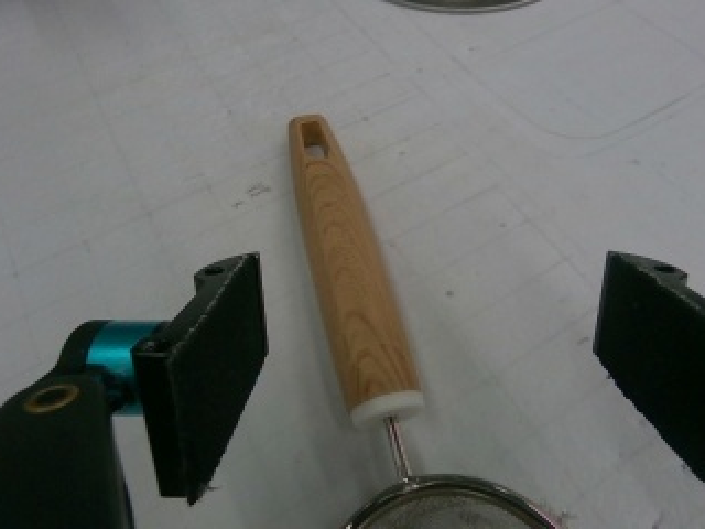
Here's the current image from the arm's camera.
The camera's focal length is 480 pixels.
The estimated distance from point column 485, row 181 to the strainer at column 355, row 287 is eight centimetres.
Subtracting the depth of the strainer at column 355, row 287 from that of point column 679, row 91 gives six centimetres.
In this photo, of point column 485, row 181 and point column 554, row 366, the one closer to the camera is point column 554, row 366.
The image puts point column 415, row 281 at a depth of sixteen centimetres.
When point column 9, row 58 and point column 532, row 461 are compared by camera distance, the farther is point column 9, row 58.
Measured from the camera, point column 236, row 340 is nine centimetres away.
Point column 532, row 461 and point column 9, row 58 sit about twenty-nine centimetres from each other.
